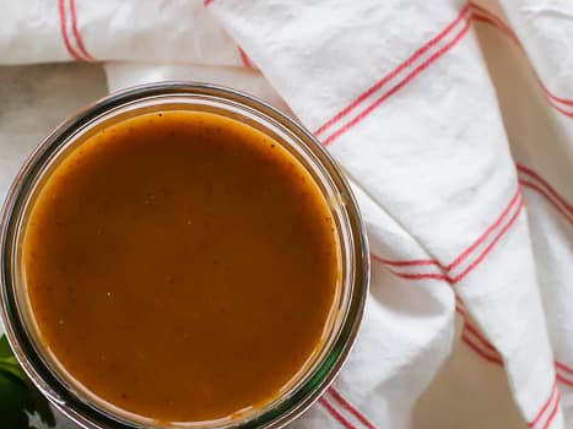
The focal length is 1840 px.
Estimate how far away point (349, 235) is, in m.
0.51
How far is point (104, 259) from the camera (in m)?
0.51
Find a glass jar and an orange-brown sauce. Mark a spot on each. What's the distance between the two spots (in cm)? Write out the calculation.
Glass jar: pixel (84, 396), depth ≈ 50.4 cm
Orange-brown sauce: pixel (179, 265), depth ≈ 50.4 cm
Difference across the image ≈ 4.4 cm
Depth difference = 50.4 - 50.4 = 0.0 cm
Straight-line distance = sqrt(difference across the image^2 + depth difference^2) = sqrt(4.4^2 + 0.0^2) = 4.4 cm
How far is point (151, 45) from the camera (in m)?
0.55
